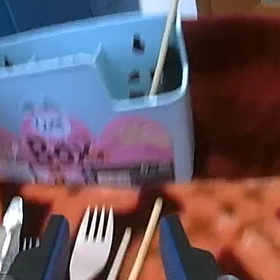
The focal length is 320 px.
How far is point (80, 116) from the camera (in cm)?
21.3
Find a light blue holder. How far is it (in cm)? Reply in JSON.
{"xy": [80, 114], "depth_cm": 21.2}
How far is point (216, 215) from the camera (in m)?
0.204
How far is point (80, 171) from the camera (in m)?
0.253
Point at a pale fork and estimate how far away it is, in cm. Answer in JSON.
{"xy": [88, 250], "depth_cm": 20.8}
